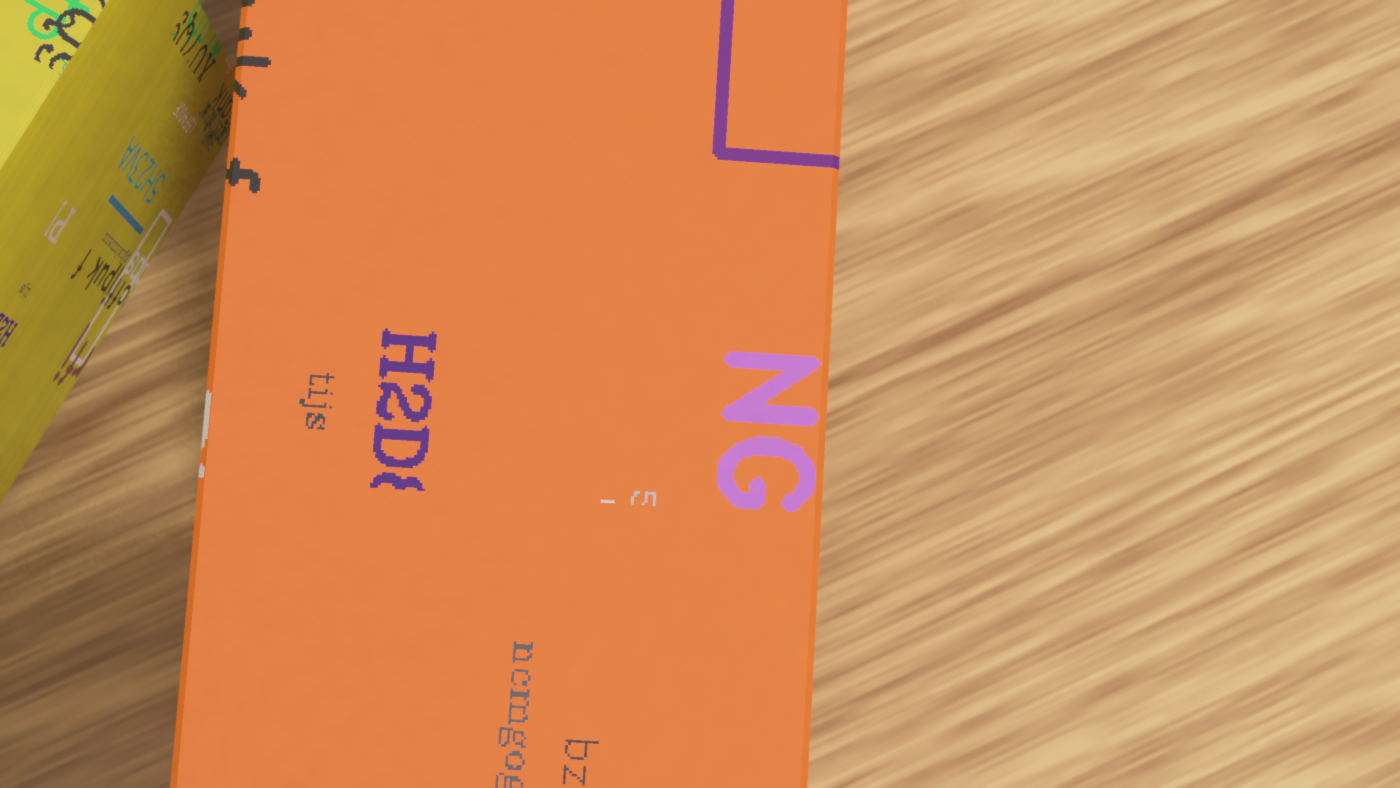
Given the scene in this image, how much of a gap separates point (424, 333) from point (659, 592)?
0.124ft

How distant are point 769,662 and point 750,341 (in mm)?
35

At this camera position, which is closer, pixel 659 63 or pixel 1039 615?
pixel 659 63

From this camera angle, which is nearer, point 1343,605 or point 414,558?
point 414,558

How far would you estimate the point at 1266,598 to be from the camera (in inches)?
12.69

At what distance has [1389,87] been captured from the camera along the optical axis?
334 millimetres

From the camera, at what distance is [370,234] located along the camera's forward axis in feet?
0.804

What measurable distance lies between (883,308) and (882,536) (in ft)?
0.108

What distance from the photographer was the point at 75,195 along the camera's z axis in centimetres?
27.5

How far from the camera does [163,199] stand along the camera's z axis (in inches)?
12.20

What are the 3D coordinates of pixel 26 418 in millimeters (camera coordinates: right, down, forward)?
(-91, 3, 304)

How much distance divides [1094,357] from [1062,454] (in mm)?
15

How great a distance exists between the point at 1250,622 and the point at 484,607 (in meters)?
0.131

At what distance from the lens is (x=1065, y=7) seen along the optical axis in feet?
1.093

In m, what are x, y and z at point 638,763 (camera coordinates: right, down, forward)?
(-0.007, 0.039, 0.239)

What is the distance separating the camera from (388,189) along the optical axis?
246mm

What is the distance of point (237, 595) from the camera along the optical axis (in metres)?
0.239

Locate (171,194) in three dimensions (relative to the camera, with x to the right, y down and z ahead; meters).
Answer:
(-0.073, -0.028, 0.312)

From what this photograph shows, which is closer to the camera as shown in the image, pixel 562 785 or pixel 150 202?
pixel 562 785

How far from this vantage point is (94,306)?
1.005 ft

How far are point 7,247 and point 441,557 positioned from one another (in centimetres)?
6.7
